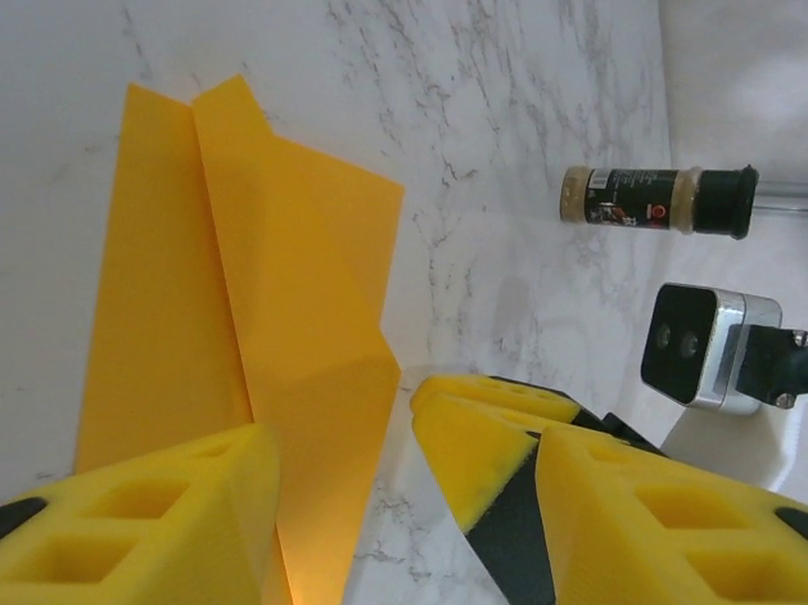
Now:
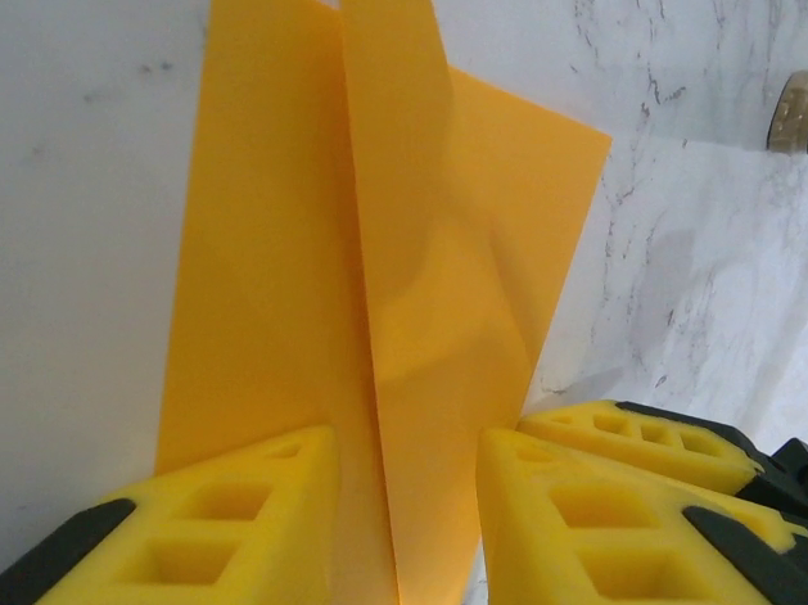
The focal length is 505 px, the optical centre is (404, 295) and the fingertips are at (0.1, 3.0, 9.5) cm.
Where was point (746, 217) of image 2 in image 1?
[557, 271]
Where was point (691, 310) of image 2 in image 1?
[521, 342]
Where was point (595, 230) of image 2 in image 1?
[417, 264]
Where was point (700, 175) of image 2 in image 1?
[504, 234]
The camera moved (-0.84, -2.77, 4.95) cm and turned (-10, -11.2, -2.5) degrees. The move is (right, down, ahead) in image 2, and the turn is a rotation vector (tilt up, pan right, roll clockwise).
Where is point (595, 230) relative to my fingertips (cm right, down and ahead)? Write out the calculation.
Match in image 1: (417, 264)
Lens distortion: small
With the camera's turn undone = (417, 264) rotated by (10, 11.2, 2.5) degrees = (523, 174)
Shift in x = 523 - 595 = -72 px
Pixels from centre = 523 - 404 = 119 px
Depth = (focal length * move right - pixels from centre * move ahead) / shift = (505 * (-0.84) - 119 * 4.95) / (-72) = (-424.2 - 589.05) / (-72) = -1013.25 / (-72) = 14.1 cm
Right of the camera = (x - centre x) * depth / focal length = (595 - 404) * 14.1 / 505 = 5.3 cm
Down from the camera = (y - centre y) * depth / focal length = (230 - 295) * 14.1 / 505 = -1.8 cm
From the fingertips = (right, down, depth) - fingertips = (5.3, -1.8, 14.1) - (0.1, 3.0, 9.5) = (5.2, -4.8, 4.6) cm
Between the fingers? no
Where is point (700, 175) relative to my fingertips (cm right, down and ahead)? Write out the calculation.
Match in image 1: (504, 234)
Lens distortion: small
With the camera's turn undone = (504, 234) rotated by (10, 11.2, 2.5) degrees = (623, 142)
Shift in x = 623 - 700 = -77 px
Pixels from centre = 623 - 404 = 219 px
Depth = (focal length * move right - pixels from centre * move ahead) / shift = (505 * (-0.84) - 219 * 4.95) / (-77) = (-424.2 - 1084.05) / (-77) = -1508.25 / (-77) = 19.6 cm
Right of the camera ≈ 11.7 cm
Down from the camera ≈ -4.7 cm
From the fingertips = (right, down, depth) - fingertips = (11.7, -4.7, 19.6) - (0.1, 3.0, 9.5) = (11.6, -7.7, 10.1) cm
Between the fingers? no
